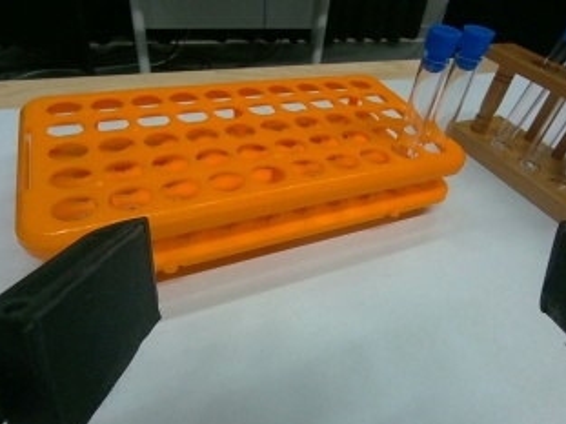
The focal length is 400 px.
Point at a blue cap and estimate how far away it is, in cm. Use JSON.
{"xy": [479, 35], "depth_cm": 20.4}
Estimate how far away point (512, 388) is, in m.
0.187
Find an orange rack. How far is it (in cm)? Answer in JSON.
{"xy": [255, 164], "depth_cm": 21.1}
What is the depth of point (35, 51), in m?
1.505
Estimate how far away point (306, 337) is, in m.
0.193
